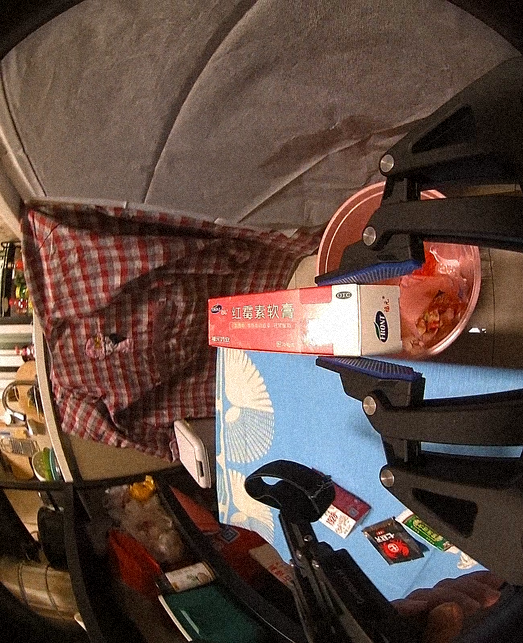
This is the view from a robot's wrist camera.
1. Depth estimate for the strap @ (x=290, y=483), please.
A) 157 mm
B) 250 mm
A
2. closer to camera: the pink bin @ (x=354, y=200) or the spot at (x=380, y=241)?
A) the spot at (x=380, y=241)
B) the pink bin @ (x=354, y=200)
A
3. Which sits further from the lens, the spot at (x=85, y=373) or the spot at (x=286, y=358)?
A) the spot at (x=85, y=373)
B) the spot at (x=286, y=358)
A
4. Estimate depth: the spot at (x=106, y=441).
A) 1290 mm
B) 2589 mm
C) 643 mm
C
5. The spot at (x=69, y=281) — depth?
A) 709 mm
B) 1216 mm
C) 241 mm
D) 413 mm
D
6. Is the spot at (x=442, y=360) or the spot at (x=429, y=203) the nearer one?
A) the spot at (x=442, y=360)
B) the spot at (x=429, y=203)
B
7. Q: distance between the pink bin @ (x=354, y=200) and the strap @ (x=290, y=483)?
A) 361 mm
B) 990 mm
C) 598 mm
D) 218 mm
A
